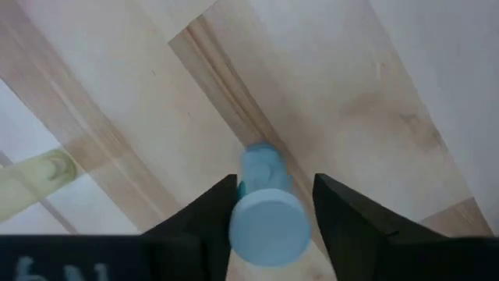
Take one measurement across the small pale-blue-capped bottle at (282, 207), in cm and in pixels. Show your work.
Physical size ≈ 2.1 cm
Edge pixels: (240, 200), (305, 212)
Size in the image = √((305 - 240)² + (212 - 200)²) = 66 px
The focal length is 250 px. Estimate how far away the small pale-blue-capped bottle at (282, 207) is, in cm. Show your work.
Distance from the camera = focal length · physical size / size in the image = 250 · 2.1 / 66 = 8.0 cm
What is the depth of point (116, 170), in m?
0.15
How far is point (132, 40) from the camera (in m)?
0.12
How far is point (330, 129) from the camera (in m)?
0.13
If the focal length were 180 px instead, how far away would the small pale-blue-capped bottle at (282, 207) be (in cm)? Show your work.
Distance from the camera = focal length · physical size / size in the image = 180 · 2.1 / 66 = 5.7 cm
